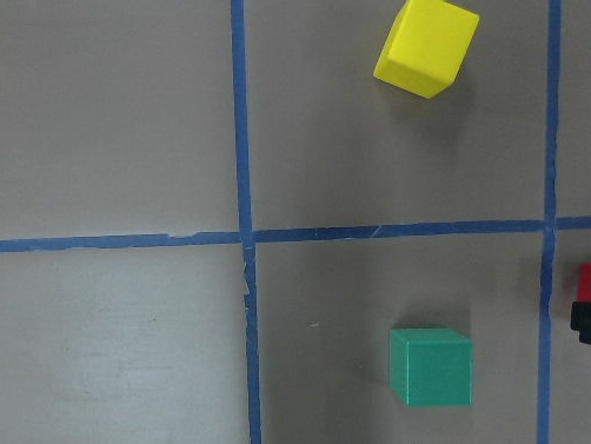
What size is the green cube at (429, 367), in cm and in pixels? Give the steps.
Actual span ~ 6.2 cm
Endpoints: (390, 367), (472, 367)
Apparent span = 472 - 390 = 82 px
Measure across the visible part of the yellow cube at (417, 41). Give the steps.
Actual span ~ 5.4 cm
Endpoints: (390, 31), (462, 60)
Apparent span = sqrt((462 - 390)**2 + (60 - 31)**2) = 78 px
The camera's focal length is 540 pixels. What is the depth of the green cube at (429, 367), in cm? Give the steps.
Depth = focal length * actual span / apparent span = 540 * 6.2 / 82 = 40.8 cm
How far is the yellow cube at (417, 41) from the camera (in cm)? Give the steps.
Depth = focal length * actual span / apparent span = 540 * 5.4 / 78 = 37.4 cm
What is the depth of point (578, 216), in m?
0.436
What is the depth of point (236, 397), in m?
0.454
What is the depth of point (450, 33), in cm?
37.0
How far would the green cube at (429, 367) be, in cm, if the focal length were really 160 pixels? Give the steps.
Depth = focal length * actual span / apparent span = 160 * 6.2 / 82 = 12.1 cm
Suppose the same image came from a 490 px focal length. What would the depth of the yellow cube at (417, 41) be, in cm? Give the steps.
Depth = focal length * actual span / apparent span = 490 * 5.4 / 78 = 33.9 cm
